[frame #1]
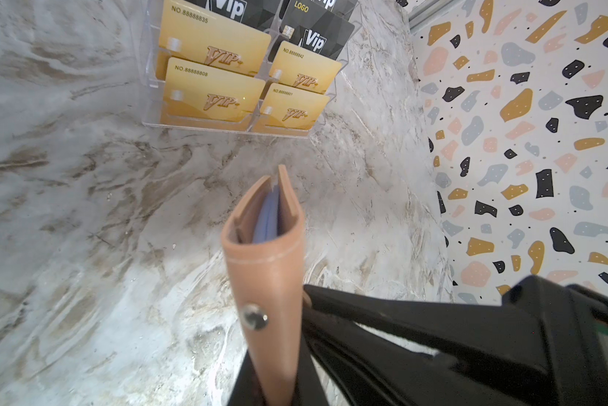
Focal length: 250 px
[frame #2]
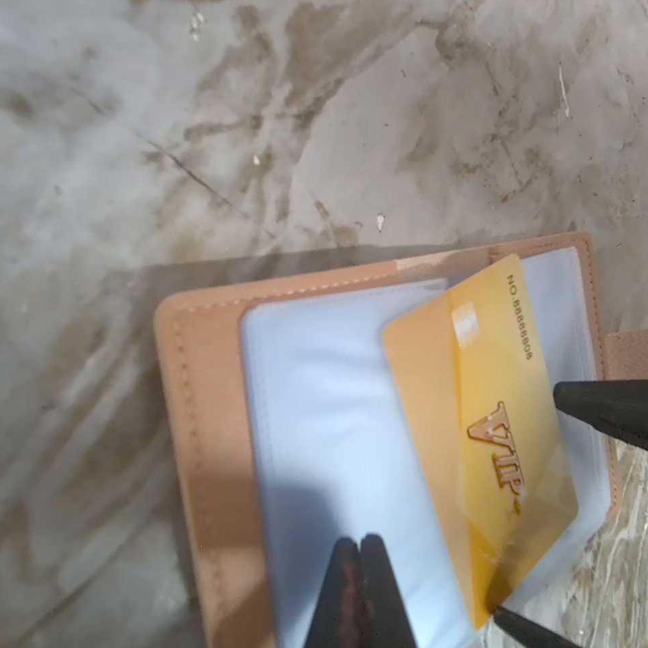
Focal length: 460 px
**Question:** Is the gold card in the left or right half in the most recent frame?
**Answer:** Right

